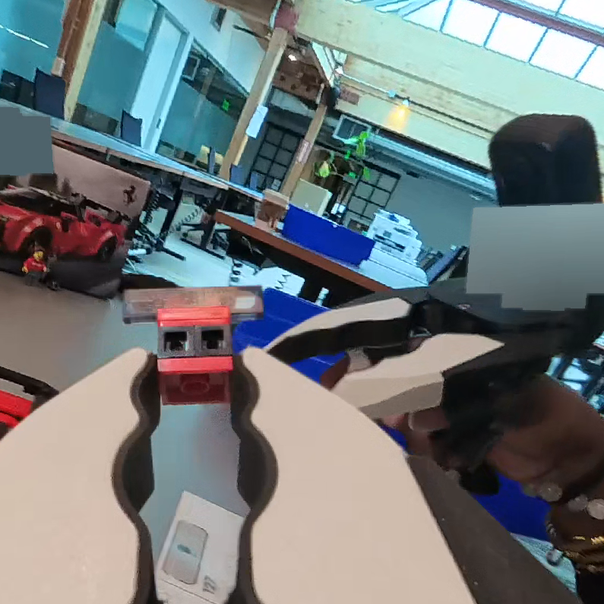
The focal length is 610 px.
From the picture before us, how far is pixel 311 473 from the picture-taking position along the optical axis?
9.0cm

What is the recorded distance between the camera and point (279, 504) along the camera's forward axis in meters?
0.083

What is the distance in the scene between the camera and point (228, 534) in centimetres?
33.3

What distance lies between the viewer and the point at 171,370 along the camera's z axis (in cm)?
12.5

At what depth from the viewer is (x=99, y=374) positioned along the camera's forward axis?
0.110m

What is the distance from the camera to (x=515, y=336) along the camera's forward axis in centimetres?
30.2

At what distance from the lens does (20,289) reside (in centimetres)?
60.1
